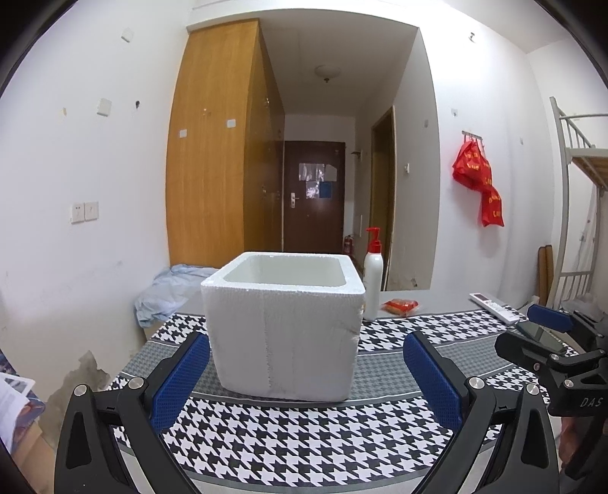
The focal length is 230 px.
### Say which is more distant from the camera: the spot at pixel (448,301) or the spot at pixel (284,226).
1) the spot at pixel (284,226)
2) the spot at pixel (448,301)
1

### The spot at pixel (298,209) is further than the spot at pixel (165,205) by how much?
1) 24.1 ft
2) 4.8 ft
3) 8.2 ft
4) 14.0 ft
3

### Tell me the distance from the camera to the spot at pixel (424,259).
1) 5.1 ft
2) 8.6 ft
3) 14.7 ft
1

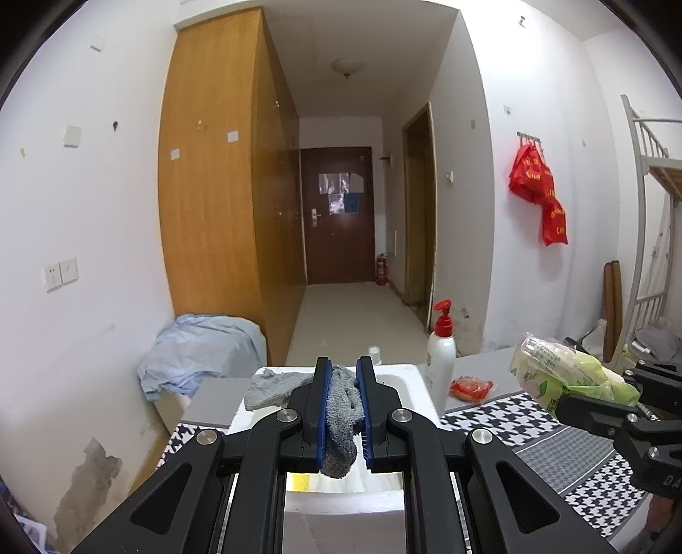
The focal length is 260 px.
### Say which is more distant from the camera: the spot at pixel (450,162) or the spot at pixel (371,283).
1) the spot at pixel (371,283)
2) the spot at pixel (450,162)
1

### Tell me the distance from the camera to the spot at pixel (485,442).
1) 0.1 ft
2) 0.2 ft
2

